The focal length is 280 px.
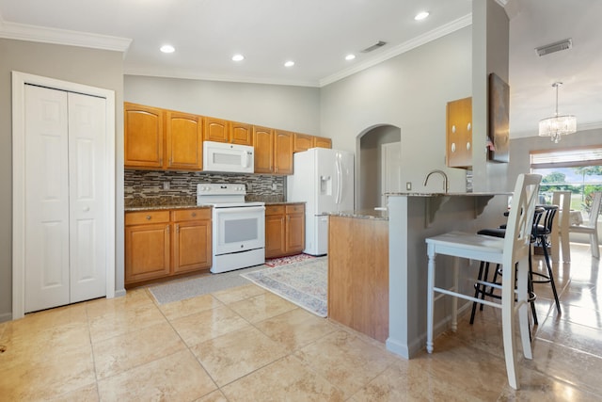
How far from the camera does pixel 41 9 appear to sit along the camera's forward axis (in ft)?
7.38

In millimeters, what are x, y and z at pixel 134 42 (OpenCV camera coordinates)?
(-1844, -1755, 3148)

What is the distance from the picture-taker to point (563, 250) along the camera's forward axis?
4234 mm

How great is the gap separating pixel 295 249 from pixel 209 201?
61.0 inches

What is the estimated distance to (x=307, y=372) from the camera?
1.65 metres

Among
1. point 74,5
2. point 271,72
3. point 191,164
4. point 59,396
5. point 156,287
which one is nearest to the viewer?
point 59,396

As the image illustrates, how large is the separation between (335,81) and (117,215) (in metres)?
4.00

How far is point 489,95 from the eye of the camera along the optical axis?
2596mm

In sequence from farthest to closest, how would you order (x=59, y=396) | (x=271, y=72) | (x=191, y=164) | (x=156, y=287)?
(x=271, y=72), (x=191, y=164), (x=156, y=287), (x=59, y=396)

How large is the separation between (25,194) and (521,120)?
8636 mm

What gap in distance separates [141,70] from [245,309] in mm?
3374

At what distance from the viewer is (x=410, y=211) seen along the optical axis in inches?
69.4

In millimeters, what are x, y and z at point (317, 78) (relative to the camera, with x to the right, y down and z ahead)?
(294, -2182, 5059)

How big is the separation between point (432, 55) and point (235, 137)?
9.33ft

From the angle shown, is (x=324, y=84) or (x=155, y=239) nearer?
(x=155, y=239)

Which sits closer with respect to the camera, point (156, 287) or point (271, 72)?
point (156, 287)

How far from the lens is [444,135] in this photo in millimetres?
3551

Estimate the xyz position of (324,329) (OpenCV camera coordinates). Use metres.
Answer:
(0.18, 0.98, 2.16)

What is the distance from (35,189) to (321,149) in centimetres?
333

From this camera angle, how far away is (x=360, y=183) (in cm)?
505

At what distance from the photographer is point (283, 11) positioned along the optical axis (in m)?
2.90

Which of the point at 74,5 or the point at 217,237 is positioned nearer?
the point at 74,5

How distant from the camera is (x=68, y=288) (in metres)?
2.63
